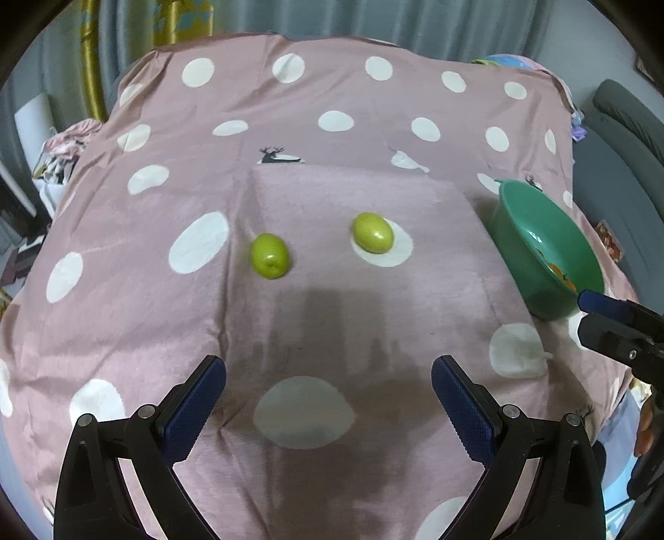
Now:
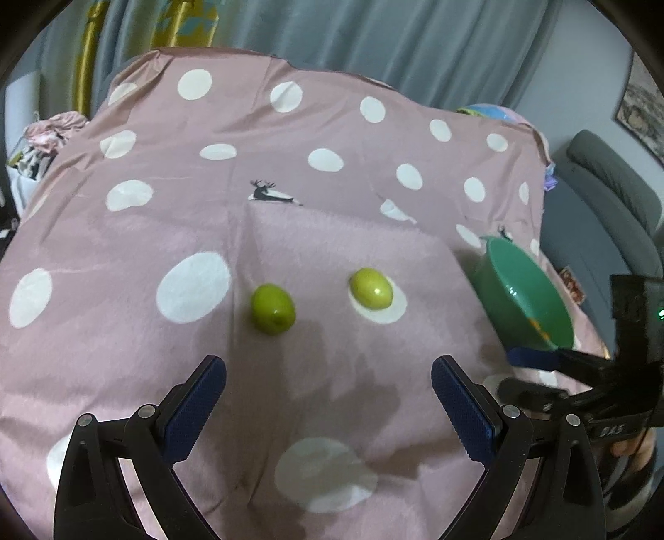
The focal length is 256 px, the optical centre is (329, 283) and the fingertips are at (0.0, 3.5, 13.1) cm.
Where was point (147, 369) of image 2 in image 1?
[157, 315]
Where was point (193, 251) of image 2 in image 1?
[200, 214]
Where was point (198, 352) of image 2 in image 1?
[197, 295]
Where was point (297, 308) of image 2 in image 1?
[297, 255]
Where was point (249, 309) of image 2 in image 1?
[247, 256]
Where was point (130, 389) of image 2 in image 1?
[143, 333]
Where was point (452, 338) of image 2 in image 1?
[461, 282]
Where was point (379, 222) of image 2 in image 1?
[384, 171]
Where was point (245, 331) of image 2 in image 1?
[241, 275]
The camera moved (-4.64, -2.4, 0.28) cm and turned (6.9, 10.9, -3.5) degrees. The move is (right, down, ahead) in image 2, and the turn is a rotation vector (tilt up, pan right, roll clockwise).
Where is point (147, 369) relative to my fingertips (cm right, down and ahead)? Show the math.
Same point in image 1: (157, 315)
Lens distortion: noticeable, but triangulation still works here
With the camera's turn undone = (157, 315) rotated by (-6.9, -10.9, 3.5) degrees = (66, 341)
Shift in x = 66 − 147 = -81 px
Pixels from centre = 66 − 329 = -263 px
Depth = (focal length × move right − pixels from centre × move ahead) ÷ shift = (256 × (-4.64) − (-263) × 0.28) ÷ (-81) = (-1187.84 − (-73.64)) ÷ (-81) = -1114.2 ÷ (-81) = 13.8 cm
Right of the camera ≈ -12.7 cm
Down from the camera ≈ 6.0 cm
From the fingertips = (right, down, depth) − fingertips = (-12.7, 6.0, 13.8) − (0.0, 3.5, 13.1) = (-12.7, 2.5, 0.7) cm
Would the fingertips close on that exact spot? no
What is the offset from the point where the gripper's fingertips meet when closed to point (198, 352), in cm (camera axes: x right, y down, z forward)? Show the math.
Same point in image 1: (197, 295)
Lens distortion: noticeable, but triangulation still works here
With the camera's turn undone = (197, 295) rotated by (-6.9, -10.9, 3.5) degrees = (124, 319)
Shift in x = 124 − 198 = -74 px
Pixels from centre = 124 − 329 = -205 px
Depth = (focal length × move right − pixels from centre × move ahead) ÷ shift = (256 × (-4.64) − (-205) × 0.28) ÷ (-74) = (-1187.84 − (-57.4)) ÷ (-74) = -1130.44 ÷ (-74) = 15.3 cm
Right of the camera ≈ -8.9 cm
Down from the camera ≈ 4.7 cm
From the fingertips = (right, down, depth) − fingertips = (-8.9, 4.7, 15.3) − (0.0, 3.5, 13.1) = (-8.9, 1.2, 2.2) cm
Would the fingertips close on that exact spot? no
